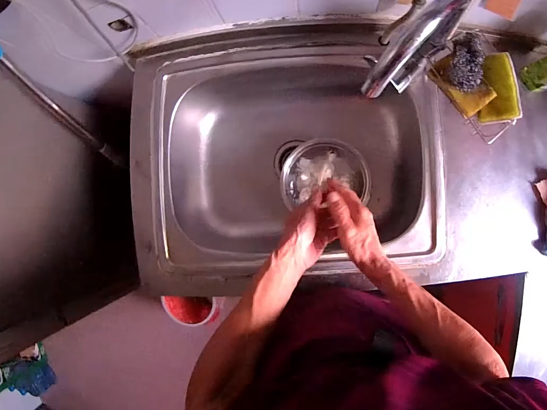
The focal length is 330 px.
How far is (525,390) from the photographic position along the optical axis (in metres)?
0.247

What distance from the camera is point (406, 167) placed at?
0.672 meters

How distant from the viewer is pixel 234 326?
0.433 m

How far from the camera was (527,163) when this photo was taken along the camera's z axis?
538 millimetres

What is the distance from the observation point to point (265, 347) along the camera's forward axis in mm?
400

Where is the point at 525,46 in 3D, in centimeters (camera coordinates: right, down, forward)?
(56.4, -39.0, 52.4)

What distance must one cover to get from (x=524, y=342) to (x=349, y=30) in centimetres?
83.2

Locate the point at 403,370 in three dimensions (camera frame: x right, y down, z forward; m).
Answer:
(0.131, 0.178, 0.294)

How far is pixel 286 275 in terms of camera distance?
18.81 inches

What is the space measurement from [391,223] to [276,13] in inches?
20.99

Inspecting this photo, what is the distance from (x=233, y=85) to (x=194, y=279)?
0.451 m

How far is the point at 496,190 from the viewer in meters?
0.553

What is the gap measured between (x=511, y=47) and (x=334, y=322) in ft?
2.376

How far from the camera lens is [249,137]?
78.5 cm

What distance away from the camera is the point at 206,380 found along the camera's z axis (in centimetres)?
38.3

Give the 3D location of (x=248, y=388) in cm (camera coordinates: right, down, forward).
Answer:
(-3.7, 20.7, 32.9)
